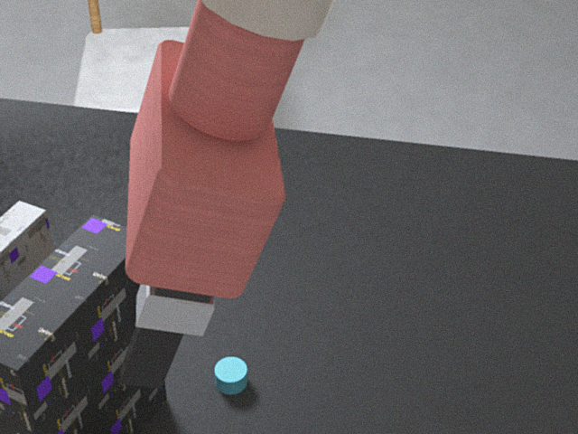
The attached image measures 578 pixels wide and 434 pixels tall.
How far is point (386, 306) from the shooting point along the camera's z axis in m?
0.95

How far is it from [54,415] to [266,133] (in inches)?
15.38

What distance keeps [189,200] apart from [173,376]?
1.898 ft

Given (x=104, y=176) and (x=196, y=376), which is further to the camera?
(x=104, y=176)

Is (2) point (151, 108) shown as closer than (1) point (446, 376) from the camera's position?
Yes

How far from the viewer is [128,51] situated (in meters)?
2.26

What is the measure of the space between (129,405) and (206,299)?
0.45 meters

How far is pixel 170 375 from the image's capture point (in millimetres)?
865

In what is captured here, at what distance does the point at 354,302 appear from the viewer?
95.0 cm

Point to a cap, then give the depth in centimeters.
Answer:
(230, 375), 84.1 centimeters

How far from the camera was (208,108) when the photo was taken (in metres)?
0.33

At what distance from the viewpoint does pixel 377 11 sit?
11.383ft

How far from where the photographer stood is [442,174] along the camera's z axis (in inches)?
44.72

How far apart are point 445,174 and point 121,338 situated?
1.887ft

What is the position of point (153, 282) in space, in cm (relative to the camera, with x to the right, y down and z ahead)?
(-5.5, 2.7, 34.5)

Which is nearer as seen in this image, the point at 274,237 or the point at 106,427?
the point at 106,427

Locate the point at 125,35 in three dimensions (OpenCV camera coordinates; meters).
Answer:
(-0.451, -0.501, 2.324)

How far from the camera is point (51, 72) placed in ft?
9.98
